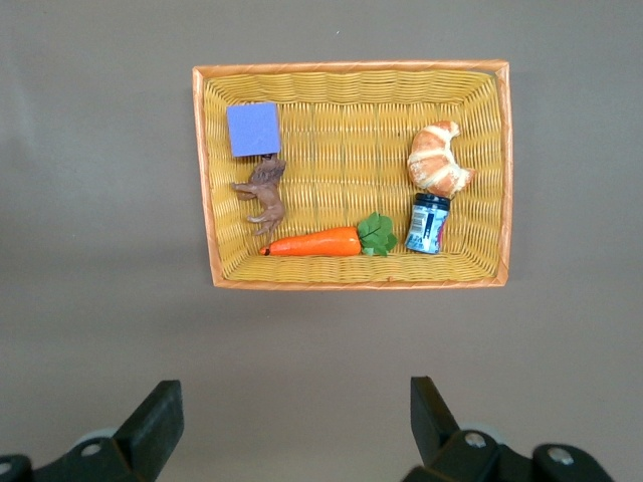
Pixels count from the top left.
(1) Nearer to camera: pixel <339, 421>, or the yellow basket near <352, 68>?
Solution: yellow basket near <352, 68>
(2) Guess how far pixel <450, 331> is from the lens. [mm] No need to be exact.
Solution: 583
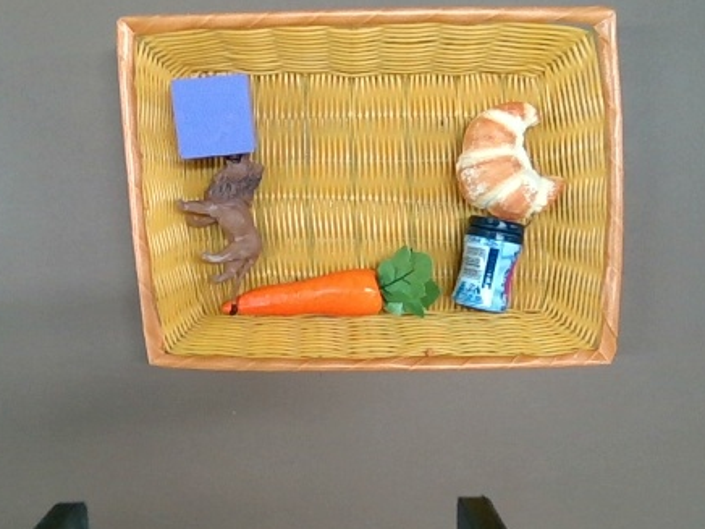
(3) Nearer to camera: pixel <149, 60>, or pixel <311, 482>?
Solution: pixel <149, 60>
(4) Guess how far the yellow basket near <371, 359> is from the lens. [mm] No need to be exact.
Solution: 523
